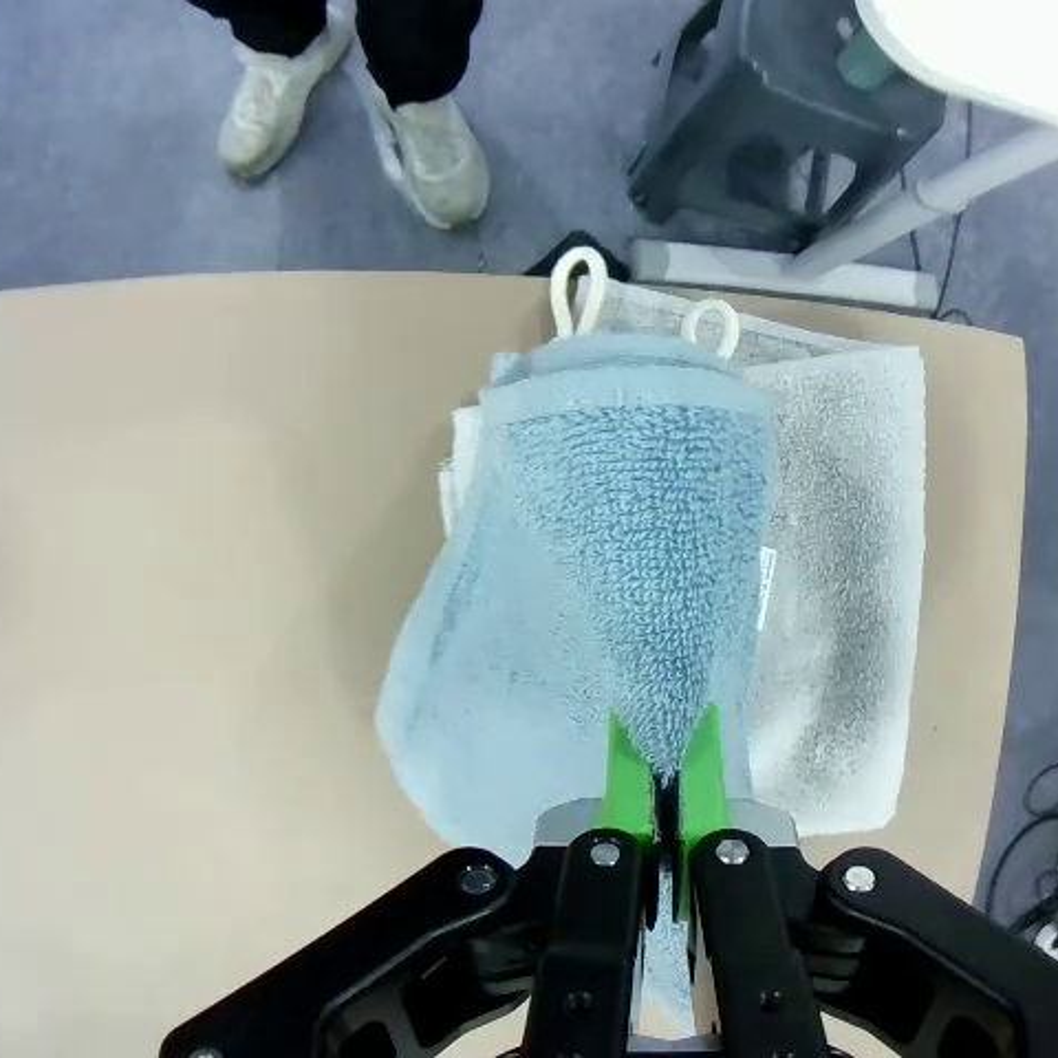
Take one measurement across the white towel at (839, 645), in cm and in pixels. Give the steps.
Physical size ≈ 20.2 cm
Endpoints: (828, 337), (847, 832)
Size in the image = √((847 − 828)² + (832 − 337)²) = 495 px
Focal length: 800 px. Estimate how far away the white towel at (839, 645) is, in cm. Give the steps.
Depth = focal length × physical size / size in the image = 800 × 20.2 / 495 = 32.6 cm
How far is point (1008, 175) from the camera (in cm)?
65.5
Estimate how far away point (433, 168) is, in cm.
102.6
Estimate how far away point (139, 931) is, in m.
0.280
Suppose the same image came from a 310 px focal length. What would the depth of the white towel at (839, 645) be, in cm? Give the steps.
Depth = focal length × physical size / size in the image = 310 × 20.2 / 495 = 12.7 cm
